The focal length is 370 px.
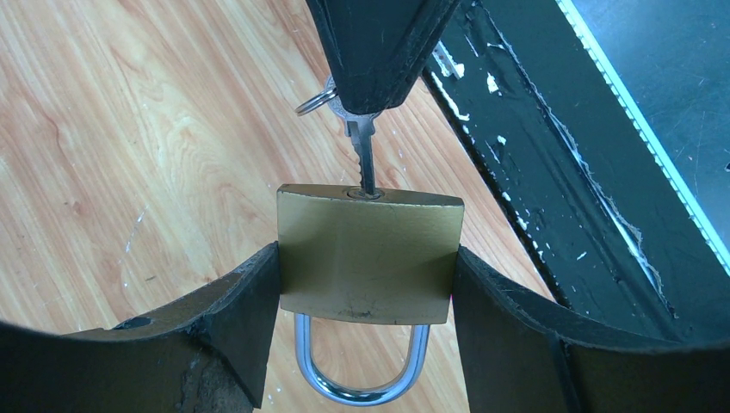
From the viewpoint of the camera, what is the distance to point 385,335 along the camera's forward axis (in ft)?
0.86

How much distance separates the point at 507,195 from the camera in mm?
277

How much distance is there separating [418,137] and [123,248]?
0.22 m

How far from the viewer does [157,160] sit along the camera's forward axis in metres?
0.26

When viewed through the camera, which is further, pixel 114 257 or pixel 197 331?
pixel 114 257

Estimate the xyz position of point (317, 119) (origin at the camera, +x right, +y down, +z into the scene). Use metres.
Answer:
(-0.040, -0.067, 0.273)

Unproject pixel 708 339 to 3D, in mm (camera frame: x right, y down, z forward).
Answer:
(249, 96, 273)

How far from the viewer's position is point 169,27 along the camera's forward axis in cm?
27.2

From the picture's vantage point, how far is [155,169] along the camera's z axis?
10.37 inches

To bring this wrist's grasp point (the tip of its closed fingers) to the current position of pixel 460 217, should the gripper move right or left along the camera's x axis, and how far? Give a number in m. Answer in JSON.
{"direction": "right", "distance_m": 0.032}

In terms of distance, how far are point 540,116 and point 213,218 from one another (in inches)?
9.96

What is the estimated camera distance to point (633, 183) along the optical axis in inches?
11.00

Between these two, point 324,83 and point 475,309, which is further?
point 324,83

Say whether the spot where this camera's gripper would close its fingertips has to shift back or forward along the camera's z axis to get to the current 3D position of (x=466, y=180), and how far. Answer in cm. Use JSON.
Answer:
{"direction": "forward", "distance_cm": 12.7}

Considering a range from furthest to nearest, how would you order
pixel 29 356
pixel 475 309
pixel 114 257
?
pixel 114 257 → pixel 475 309 → pixel 29 356

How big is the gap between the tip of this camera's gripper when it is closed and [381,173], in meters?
0.13

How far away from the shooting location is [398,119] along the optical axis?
0.28 meters

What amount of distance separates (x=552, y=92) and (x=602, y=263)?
0.442 feet

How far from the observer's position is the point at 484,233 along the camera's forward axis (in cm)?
27.3

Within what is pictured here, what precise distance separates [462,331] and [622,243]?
218 millimetres

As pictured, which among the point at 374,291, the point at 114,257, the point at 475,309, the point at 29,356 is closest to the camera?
the point at 29,356

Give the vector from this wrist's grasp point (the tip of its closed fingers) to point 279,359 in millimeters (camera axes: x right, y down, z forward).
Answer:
(-63, 86, 108)

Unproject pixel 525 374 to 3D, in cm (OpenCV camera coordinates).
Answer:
(3.2, 3.5, 7.7)

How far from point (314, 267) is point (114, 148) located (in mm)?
216

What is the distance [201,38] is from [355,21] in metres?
0.23

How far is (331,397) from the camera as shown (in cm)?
16.2

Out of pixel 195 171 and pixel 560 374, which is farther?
pixel 195 171
